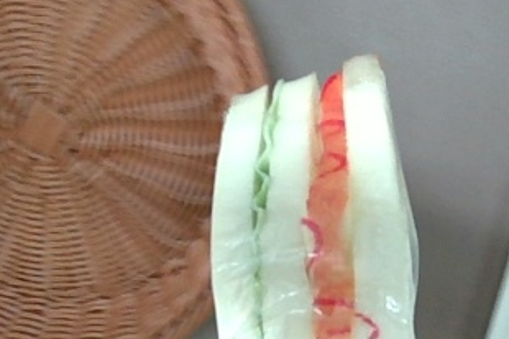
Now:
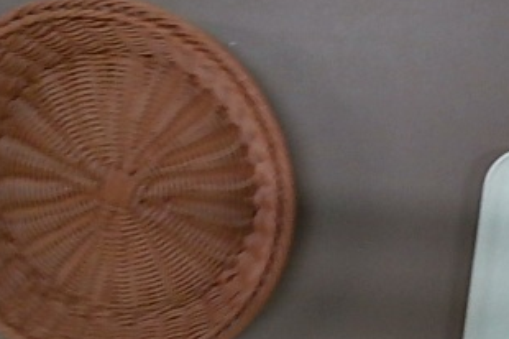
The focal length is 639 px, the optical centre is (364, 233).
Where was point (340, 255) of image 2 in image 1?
hidden
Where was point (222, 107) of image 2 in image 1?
[197, 41]
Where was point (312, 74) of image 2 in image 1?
[325, 17]
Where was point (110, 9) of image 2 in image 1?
out of view
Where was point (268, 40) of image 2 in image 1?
out of view
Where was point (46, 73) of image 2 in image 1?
out of view
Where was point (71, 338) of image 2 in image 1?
out of view
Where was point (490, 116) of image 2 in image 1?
out of view
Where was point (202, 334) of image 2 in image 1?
out of view
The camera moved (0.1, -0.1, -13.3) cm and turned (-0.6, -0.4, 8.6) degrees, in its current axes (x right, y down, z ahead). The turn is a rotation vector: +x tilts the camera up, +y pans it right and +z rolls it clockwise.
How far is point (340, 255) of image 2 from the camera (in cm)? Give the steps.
Same point in image 1: hidden, so can't triangulate
Depth ≈ 54.8 cm
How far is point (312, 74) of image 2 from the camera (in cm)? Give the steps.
Same point in image 1: (325, 17)
Lens distortion: small
Corrected for the turn = (325, 17) rotated by (0.6, 0.4, -8.6) degrees = (297, 18)
Shift in y = 18 - 74 = -56 px
Pixels from centre = 18 - 233 = -215 px
Depth = (focal length * move down - pixels from centre * move ahead) / shift = (639 * (-0.1) - (-215) * (-13.3)) / (-56) = (-63.9 - 2859.5) / (-56) = -2923.4 / (-56) = 52.2 cm
